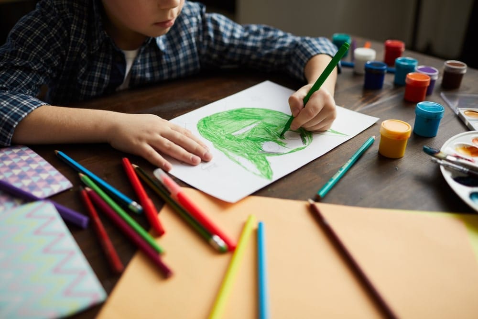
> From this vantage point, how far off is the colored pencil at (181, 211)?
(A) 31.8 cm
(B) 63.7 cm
(B) 63.7 cm
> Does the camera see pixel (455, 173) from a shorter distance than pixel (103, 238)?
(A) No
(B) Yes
(A) No
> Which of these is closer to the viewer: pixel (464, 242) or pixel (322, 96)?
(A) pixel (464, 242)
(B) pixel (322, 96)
(A) pixel (464, 242)
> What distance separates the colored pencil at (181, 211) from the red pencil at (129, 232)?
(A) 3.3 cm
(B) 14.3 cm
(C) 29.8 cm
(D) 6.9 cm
(D) 6.9 cm
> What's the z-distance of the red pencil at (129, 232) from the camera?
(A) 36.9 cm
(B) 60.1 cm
(B) 60.1 cm
